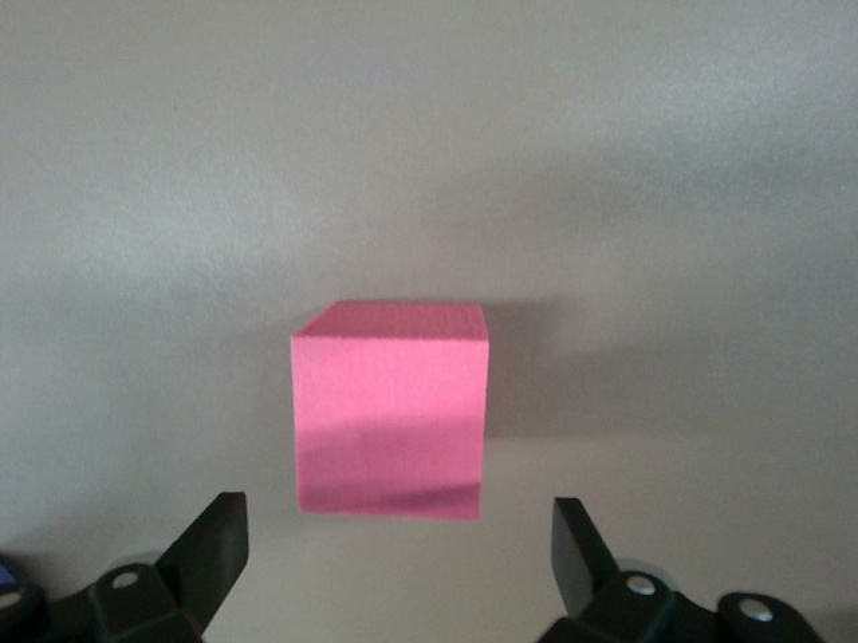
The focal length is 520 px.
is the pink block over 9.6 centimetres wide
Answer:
nope
